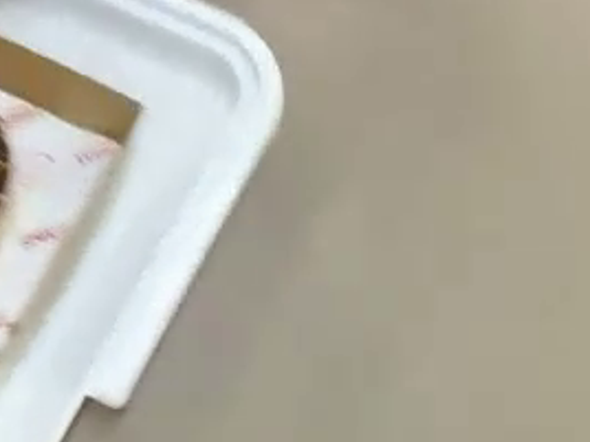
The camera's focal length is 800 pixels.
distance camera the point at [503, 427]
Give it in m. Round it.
0.34 meters

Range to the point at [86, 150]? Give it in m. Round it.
0.35 meters

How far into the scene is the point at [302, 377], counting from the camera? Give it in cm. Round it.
33 centimeters

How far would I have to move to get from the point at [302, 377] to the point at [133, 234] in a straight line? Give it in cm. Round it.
9 centimeters

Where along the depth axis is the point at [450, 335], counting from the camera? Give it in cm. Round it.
35 centimeters

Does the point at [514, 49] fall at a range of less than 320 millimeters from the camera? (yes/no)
No

